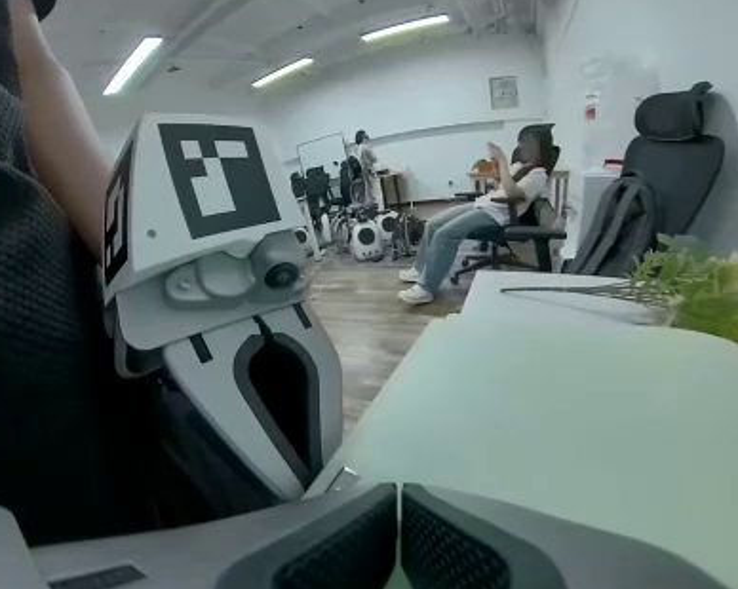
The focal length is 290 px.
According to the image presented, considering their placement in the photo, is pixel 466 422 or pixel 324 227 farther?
pixel 324 227

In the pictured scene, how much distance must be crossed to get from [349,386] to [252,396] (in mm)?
1340

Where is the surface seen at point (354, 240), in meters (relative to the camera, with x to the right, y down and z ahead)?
(-0.154, -0.576, 3.091)

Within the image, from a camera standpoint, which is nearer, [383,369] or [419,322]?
[383,369]

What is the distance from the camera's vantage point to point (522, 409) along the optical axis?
0.131 metres

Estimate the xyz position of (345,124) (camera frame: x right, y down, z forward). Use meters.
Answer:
(-0.495, -3.233, 5.258)

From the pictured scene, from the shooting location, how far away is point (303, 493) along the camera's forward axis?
0.393ft

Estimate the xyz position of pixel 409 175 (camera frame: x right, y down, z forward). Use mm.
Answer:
(726, -2243, 5303)

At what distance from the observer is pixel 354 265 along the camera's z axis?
10.279 ft

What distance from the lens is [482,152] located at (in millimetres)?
4656

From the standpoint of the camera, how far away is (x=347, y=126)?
17.283 ft

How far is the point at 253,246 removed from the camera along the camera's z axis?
13.9 centimetres

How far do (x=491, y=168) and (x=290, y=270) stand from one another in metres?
2.923

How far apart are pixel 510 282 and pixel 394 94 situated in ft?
18.550

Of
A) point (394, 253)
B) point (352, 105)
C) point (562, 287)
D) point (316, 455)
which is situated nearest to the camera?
point (316, 455)

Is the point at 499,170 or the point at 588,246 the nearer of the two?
the point at 588,246

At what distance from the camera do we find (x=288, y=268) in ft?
0.486

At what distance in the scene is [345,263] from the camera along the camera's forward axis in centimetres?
328.2

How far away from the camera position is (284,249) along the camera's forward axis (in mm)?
145

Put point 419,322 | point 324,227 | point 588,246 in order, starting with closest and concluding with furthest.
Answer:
point 588,246, point 419,322, point 324,227

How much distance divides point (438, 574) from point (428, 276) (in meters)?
2.049

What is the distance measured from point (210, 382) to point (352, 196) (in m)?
4.644

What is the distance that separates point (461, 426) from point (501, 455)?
25 mm
